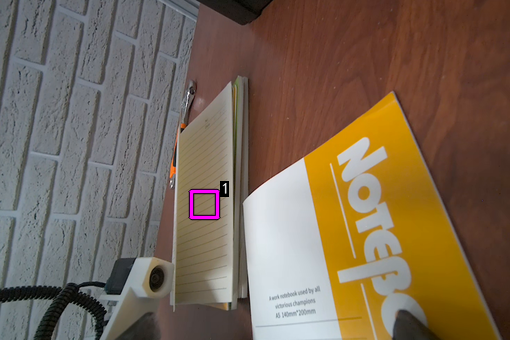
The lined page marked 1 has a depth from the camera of 241 millimetres.
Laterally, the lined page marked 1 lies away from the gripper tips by 77 millimetres left.
